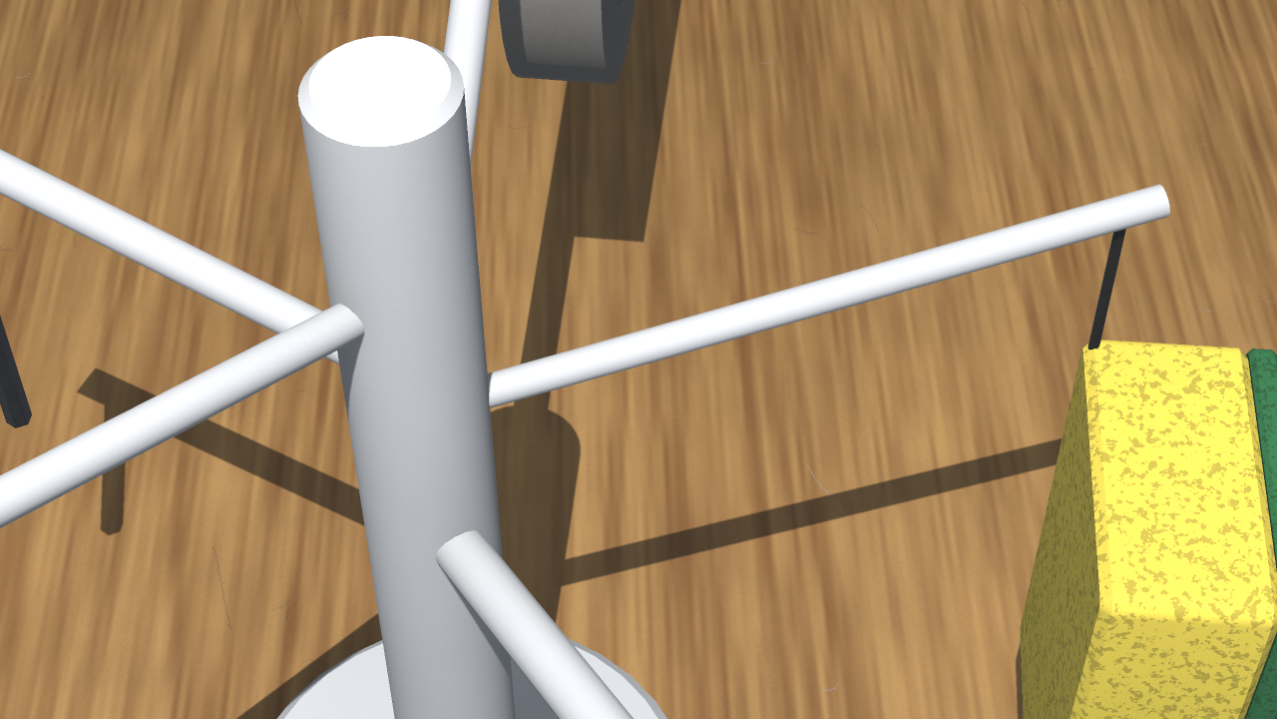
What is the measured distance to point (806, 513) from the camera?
0.613 m

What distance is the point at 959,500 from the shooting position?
0.616 m

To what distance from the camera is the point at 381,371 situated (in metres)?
0.398

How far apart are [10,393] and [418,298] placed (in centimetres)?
14.6

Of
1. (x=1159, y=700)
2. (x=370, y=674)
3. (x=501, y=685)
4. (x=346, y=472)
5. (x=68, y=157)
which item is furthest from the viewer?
(x=68, y=157)

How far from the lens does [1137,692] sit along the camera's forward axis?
0.434 metres

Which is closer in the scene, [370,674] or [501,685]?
[501,685]

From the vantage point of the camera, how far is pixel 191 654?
58.2 centimetres

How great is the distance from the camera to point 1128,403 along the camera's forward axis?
44.7 centimetres

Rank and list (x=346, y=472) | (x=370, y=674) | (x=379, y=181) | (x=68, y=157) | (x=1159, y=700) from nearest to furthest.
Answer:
1. (x=379, y=181)
2. (x=1159, y=700)
3. (x=370, y=674)
4. (x=346, y=472)
5. (x=68, y=157)

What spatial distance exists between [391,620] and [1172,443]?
0.165m

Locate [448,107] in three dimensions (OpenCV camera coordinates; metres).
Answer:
(-0.031, -0.041, 0.361)

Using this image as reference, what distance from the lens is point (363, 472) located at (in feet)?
1.400

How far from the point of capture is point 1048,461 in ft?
2.052

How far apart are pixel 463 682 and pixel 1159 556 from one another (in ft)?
0.494

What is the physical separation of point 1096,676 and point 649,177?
12.25 inches

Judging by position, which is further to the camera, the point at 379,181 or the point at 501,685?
the point at 501,685

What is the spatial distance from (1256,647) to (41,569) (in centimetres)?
33.5

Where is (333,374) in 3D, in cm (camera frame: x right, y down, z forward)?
(-9.0, 0.5, 64.8)

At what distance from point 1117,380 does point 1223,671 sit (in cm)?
6.3

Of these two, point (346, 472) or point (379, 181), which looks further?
point (346, 472)

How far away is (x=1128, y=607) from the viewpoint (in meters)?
0.415

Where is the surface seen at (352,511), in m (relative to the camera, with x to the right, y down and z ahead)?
(-0.080, 0.043, 0.614)
